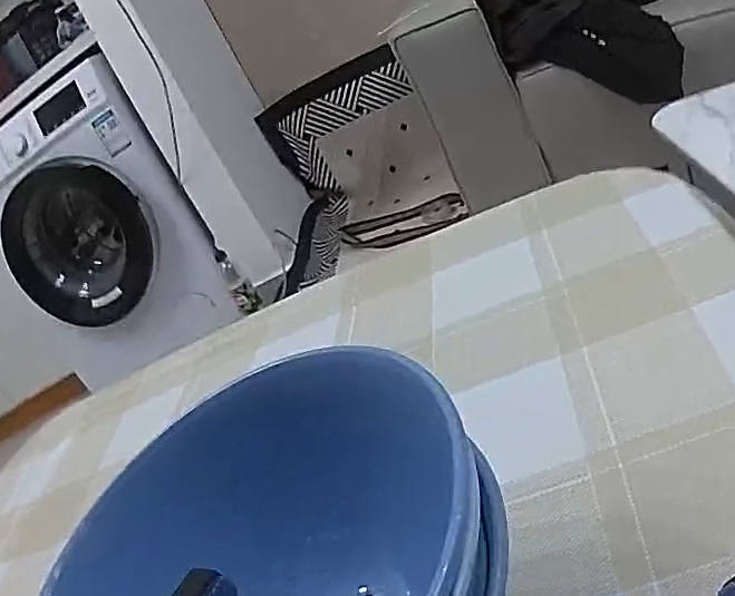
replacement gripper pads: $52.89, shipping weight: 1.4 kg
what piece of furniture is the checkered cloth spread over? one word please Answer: table
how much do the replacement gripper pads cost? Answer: $52.89
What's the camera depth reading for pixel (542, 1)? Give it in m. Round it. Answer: 1.5 m.
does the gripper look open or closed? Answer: it looks open, with dark tips showing far apart at the bottom edge.
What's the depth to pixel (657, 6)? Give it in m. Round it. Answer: 1.5 m.
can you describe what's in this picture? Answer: a tilted view of a home interior with stacked blue bowls on a checkered tablecloth, and a washing machine, a patterned mat or cloth and a grey sofa behind.
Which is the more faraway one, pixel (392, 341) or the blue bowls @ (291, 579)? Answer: Pixel (392, 341).
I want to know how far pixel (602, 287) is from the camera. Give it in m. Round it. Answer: 0.4 m.
